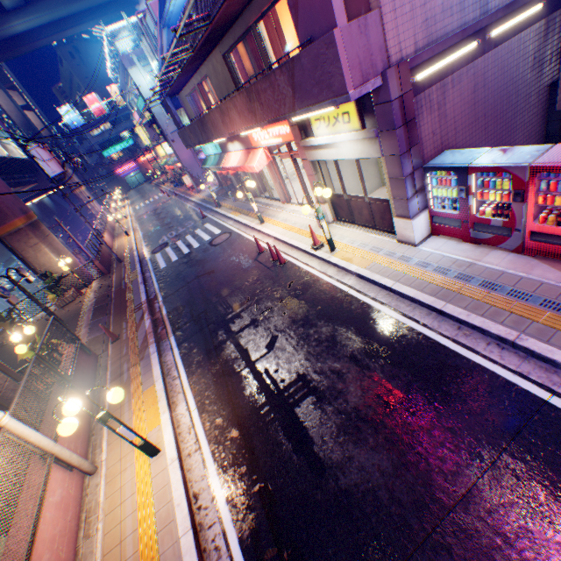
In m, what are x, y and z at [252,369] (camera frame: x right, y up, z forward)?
(-0.73, -2.28, 7.20)

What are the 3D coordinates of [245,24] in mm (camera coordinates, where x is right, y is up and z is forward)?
(-1135, 8376, 9195)

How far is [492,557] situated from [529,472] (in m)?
1.18

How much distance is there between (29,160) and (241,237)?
30.6 metres

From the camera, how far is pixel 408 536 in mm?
3736

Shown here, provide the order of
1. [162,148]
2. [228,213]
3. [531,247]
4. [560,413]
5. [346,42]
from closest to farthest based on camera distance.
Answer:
[560,413] → [346,42] → [531,247] → [228,213] → [162,148]

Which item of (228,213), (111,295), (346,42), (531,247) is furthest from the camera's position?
(228,213)

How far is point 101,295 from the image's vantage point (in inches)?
603

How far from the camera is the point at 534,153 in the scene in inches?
216

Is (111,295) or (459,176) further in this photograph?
(111,295)

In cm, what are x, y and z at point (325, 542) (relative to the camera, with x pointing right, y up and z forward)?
(65, -376, 403)

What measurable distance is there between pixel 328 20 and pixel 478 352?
6867 mm

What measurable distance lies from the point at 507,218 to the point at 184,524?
879cm

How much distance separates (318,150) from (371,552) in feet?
31.4

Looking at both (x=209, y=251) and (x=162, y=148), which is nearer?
(x=209, y=251)

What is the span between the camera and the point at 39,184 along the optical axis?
128ft

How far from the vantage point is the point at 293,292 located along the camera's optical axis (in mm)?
9102

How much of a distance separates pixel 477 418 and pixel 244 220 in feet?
45.5

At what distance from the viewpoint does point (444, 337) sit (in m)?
5.77

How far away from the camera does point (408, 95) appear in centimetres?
629

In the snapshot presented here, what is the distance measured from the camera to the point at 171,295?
1261cm

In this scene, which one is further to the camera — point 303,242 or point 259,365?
point 303,242

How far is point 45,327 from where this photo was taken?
587 inches
